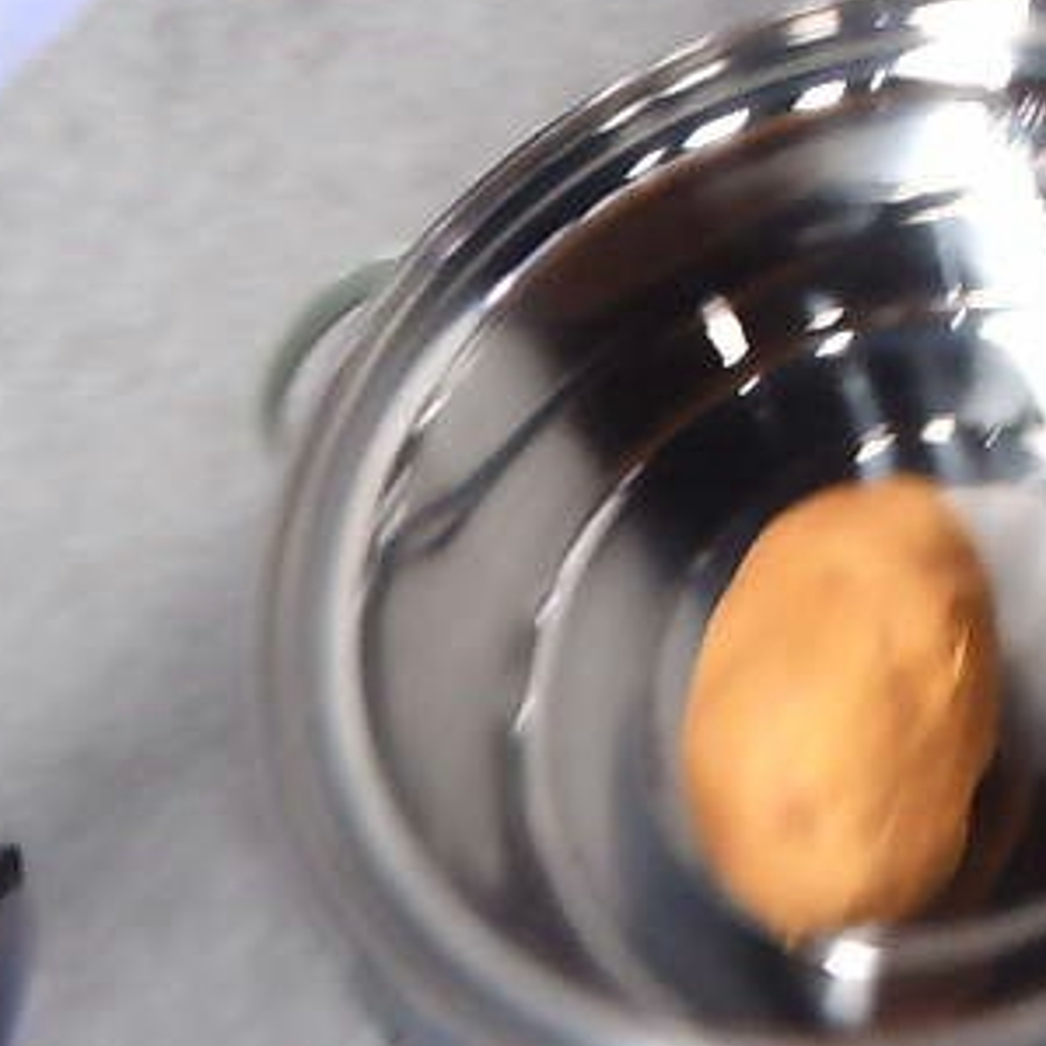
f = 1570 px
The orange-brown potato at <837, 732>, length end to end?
~3.5 in
